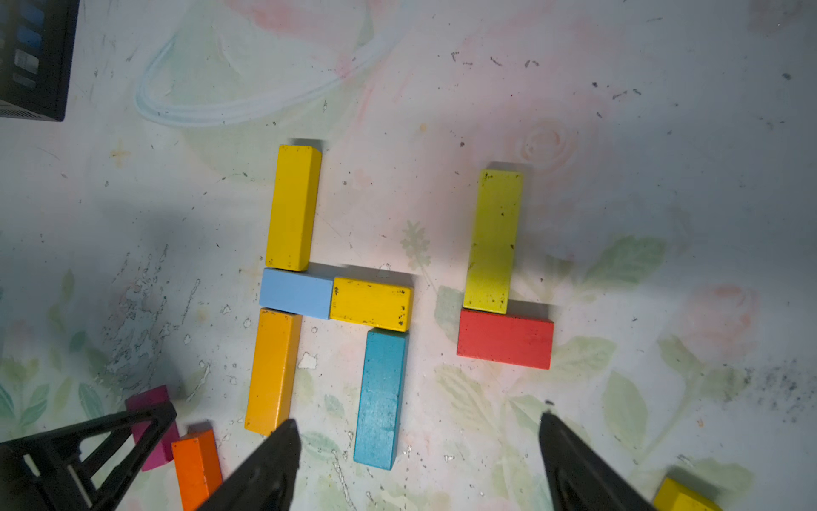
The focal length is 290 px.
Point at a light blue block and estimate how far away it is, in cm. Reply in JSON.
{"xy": [387, 345], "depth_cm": 20.7}
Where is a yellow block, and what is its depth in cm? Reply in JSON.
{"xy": [287, 242], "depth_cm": 22.3}
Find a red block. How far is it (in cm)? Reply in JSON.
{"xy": [500, 337], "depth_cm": 19.1}
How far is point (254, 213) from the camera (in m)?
0.248
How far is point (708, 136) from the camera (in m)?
0.184
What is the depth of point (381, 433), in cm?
20.6
